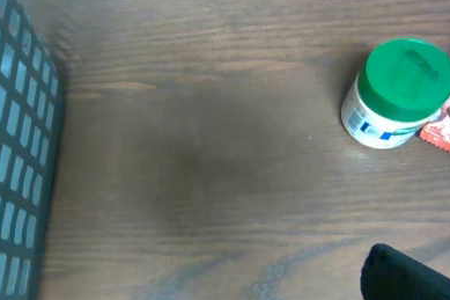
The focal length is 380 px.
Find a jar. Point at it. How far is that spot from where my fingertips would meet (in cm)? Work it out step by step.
Where the fingertips would meet: pixel (174, 264), depth ≈ 9.5 cm
Jar: pixel (401, 89), depth ≈ 28.6 cm
Ahead = object depth − fingertip depth = 28.6 − 9.5 = 19.1 cm
Right of the fingertips ≈ 17.3 cm
Down from the fingertips ≈ -6.6 cm
Distance = √(ahead² + right² + down²) = √(19.1² + 17.3² + (-6.6)²) = 26.6 cm
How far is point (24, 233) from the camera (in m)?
0.303
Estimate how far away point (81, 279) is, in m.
0.342
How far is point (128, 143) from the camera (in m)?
0.392
